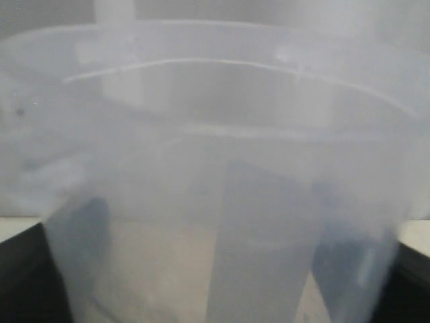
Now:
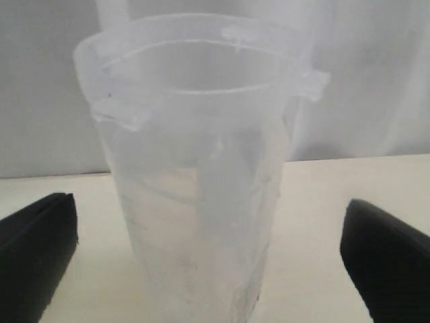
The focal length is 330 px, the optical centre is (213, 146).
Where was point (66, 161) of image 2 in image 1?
[32, 195]
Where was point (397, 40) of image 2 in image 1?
out of view
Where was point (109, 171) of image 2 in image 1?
hidden
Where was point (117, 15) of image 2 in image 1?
[117, 21]
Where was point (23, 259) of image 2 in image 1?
on the gripper
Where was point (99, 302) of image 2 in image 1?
out of view
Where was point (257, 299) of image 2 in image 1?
out of view
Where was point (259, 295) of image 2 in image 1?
out of view
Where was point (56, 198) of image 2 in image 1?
on the gripper
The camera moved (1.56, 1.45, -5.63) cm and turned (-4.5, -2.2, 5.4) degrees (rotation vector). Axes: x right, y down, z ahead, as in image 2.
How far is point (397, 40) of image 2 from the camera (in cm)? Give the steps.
Match in image 1: out of view, so can't triangulate
Estimated depth ~ 28.1 cm
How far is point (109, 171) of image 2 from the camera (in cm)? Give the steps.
Match in image 1: hidden, so can't triangulate
Estimated depth ~ 32.6 cm
